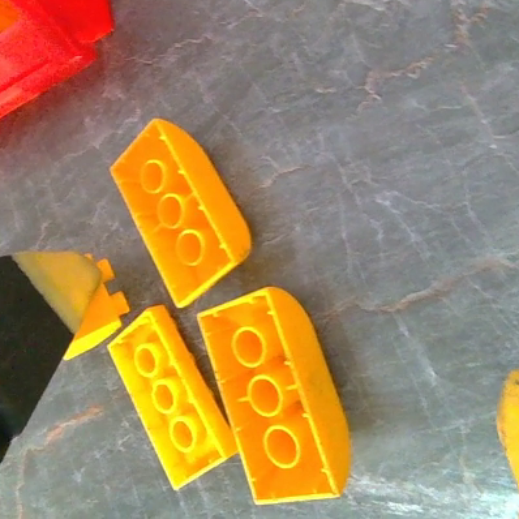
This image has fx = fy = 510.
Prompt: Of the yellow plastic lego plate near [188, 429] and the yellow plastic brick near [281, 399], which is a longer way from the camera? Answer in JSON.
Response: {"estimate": "yellow plastic lego plate"}

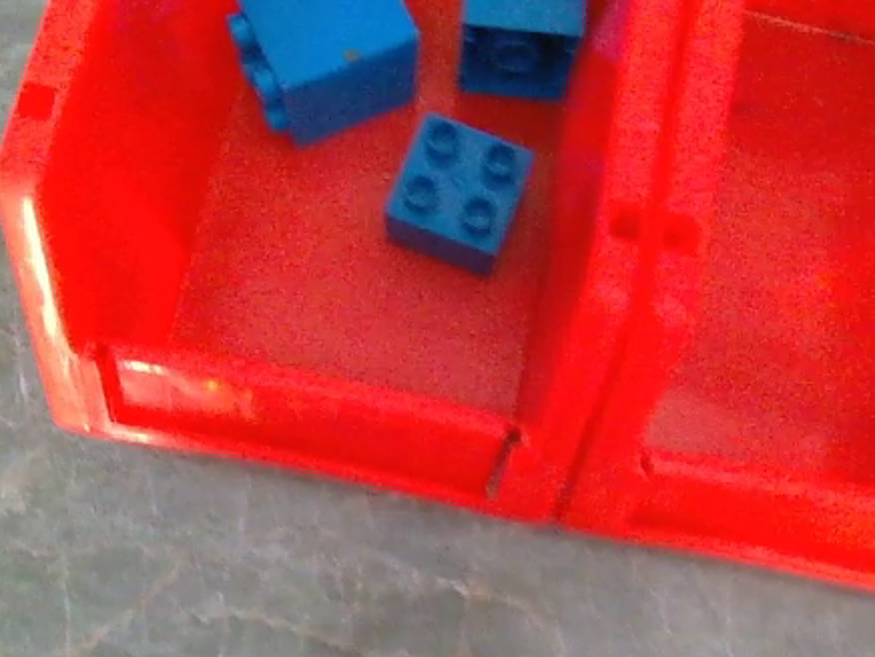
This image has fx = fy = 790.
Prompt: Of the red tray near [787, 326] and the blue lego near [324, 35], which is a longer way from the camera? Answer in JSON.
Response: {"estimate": "red tray"}

